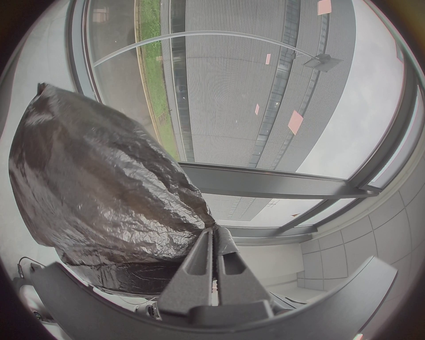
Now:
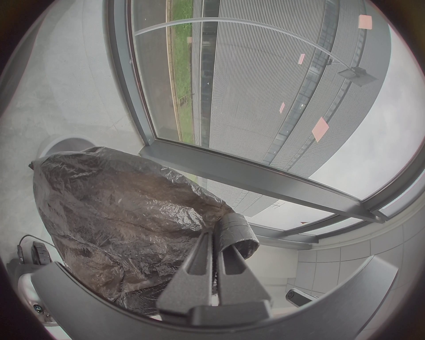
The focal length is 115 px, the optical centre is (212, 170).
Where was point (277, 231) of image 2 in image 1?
[273, 229]
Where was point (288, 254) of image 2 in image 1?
[290, 249]
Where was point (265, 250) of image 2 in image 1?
[266, 250]
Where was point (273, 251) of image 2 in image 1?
[274, 249]
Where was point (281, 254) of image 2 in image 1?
[282, 250]
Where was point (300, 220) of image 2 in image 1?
[292, 213]
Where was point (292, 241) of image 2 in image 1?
[290, 235]
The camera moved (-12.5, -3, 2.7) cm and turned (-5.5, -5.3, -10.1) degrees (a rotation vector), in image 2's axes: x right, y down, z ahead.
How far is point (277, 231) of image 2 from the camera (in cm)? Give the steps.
In image 1: (273, 229)
Lens distortion: too large to triangulate
Depth by eye ≈ 181.6 cm
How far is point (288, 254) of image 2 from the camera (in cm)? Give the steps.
In image 1: (290, 249)
Lens distortion: too large to triangulate
Depth by eye ≈ 201.2 cm
